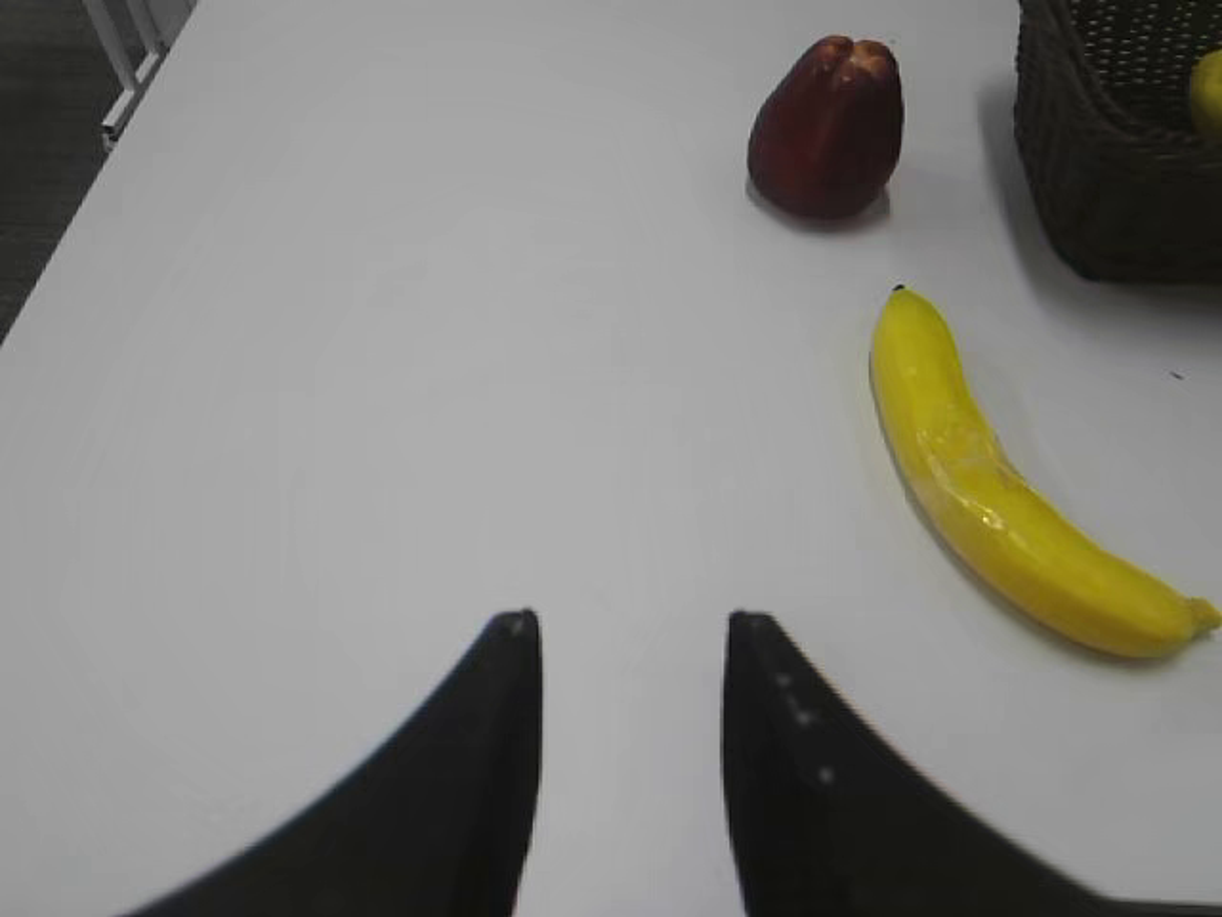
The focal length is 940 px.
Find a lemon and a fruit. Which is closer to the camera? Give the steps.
Lemon: at (1207, 75), depth ≈ 46.2 cm
Fruit: at (1075, 587), depth ≈ 31.8 cm
Comparison: 31.8 < 46.2
Answer: fruit
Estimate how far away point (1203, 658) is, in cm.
33.6
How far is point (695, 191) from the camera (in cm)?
49.3
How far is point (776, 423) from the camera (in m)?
0.40
